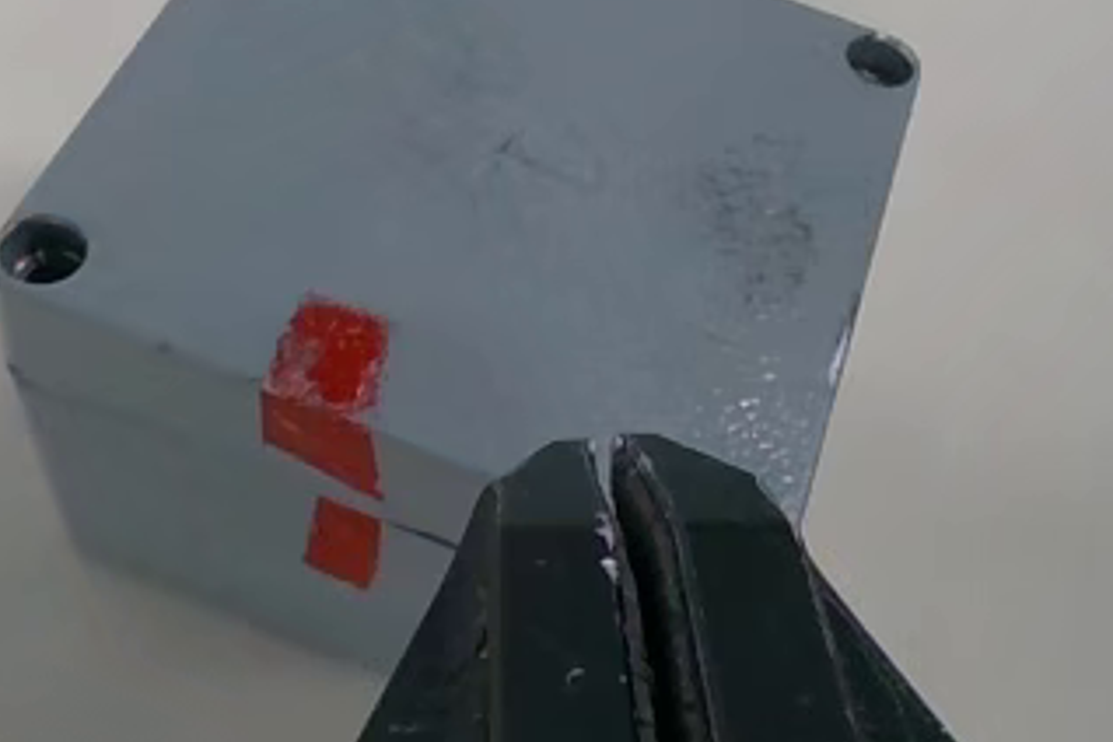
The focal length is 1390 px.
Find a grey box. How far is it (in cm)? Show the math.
Location: (453, 183)
Endpoints: (68, 146), (824, 423)
Apparent size = sqrt((824 - 68)**2 + (423 - 146)**2) = 805 px
Real size ~ 7.4 cm
Distance = focal length * real size / apparent size = 1390 * 7.4 / 805 = 12.8 cm
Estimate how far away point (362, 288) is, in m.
0.124
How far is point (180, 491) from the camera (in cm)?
13.9
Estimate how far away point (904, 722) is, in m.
0.068
